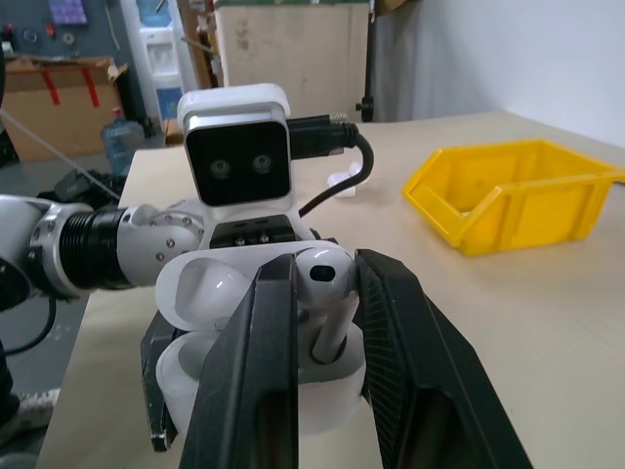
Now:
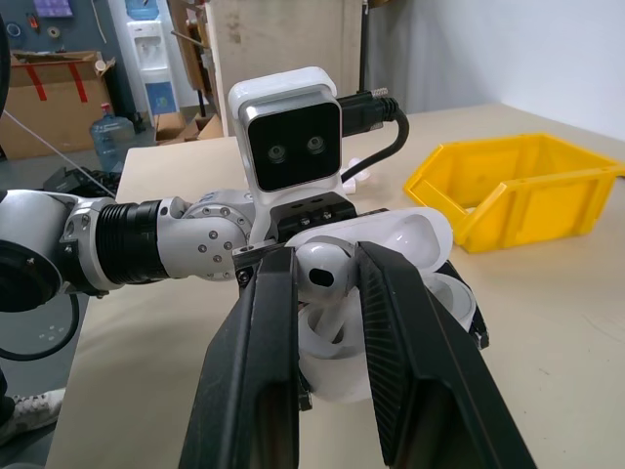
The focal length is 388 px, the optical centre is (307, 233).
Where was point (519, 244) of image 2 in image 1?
[514, 248]
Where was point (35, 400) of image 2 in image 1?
[40, 397]
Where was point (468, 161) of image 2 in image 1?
[466, 166]
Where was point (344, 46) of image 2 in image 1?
[350, 53]
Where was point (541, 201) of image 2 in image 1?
[536, 206]
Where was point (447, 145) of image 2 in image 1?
[445, 149]
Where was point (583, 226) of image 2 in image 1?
[580, 231]
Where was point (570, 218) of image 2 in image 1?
[567, 223]
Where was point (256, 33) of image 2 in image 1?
[263, 40]
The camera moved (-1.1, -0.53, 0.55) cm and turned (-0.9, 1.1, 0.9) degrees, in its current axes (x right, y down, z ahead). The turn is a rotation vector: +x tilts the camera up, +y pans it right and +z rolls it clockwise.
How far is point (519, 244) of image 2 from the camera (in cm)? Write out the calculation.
In image 1: (514, 248)
Lens distortion: small
Corrected for the turn = (514, 248) rotated by (0.9, -1.1, -0.9) degrees = (505, 239)
Shift in x = 505 - 519 = -14 px
Pixels from centre = 505 - 307 = 198 px
Depth = (focal length * move right - pixels from centre * move ahead) / shift = (388 * (-1.1) - 198 * 0.55) / (-14) = (-426.8 - 108.9) / (-14) = -535.7 / (-14) = 38.3 cm
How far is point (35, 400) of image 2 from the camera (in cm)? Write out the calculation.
In image 1: (40, 397)
Lens distortion: small
Corrected for the turn = (40, 397) rotated by (0.9, -1.1, -0.9) degrees = (33, 396)
Shift in y = 396 - 400 = -4 px, too small to triangulate
Depth ≈ 96.5 cm
